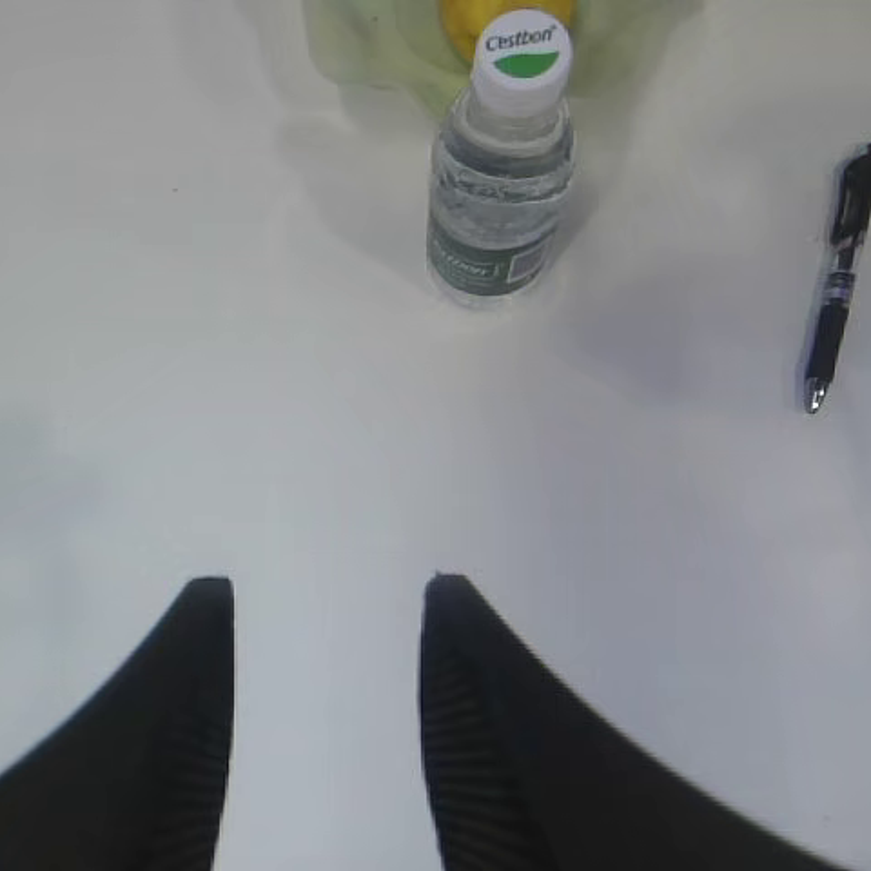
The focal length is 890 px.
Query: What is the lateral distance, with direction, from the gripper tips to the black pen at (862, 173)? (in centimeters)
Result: Should be 26.9 cm to the right.
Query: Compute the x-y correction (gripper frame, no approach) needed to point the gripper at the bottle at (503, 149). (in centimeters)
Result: Move the gripper 6.8 cm to the right and 4.3 cm up.
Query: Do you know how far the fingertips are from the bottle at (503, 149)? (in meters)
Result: Approximately 0.253 m.
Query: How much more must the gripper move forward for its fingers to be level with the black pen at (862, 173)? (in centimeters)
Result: Still 35.7 cm.
